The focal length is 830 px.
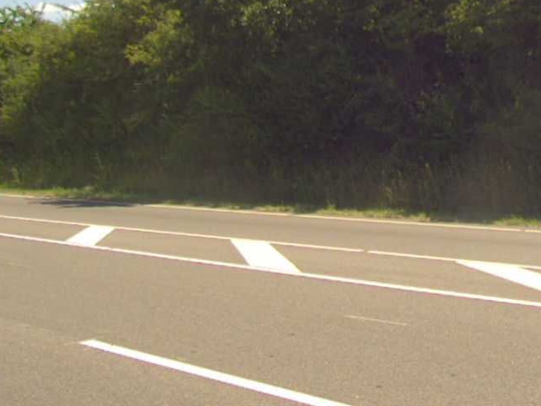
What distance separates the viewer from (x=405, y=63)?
22434 millimetres

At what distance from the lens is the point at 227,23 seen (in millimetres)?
22762

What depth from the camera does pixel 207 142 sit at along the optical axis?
25350 mm

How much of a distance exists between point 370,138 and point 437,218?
6.40m

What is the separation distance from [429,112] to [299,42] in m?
4.79

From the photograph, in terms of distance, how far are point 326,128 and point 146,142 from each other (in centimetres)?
936

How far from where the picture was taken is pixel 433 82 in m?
21.8

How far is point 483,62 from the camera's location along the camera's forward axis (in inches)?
794

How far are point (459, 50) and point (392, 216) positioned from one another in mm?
6848

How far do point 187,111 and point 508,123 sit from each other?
13.1 m

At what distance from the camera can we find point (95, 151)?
32153mm

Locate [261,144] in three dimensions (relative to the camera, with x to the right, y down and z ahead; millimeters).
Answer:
(-217, -1666, 24776)

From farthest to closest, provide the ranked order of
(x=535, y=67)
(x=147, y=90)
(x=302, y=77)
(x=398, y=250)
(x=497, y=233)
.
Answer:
1. (x=147, y=90)
2. (x=302, y=77)
3. (x=535, y=67)
4. (x=497, y=233)
5. (x=398, y=250)

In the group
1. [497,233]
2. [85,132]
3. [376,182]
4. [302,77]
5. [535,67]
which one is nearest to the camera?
[497,233]

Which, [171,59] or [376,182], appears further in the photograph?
[171,59]

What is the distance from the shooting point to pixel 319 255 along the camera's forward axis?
1140 centimetres

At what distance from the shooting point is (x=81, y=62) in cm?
3494

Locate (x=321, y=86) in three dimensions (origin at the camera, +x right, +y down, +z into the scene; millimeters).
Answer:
(1372, -3032, 22277)

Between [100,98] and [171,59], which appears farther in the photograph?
[100,98]

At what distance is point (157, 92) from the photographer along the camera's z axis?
29.9 meters

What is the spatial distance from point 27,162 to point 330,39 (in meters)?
16.9

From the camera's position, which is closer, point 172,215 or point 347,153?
point 172,215

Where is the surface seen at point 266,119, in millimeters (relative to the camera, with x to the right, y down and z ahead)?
(-76, -2348, 24366)
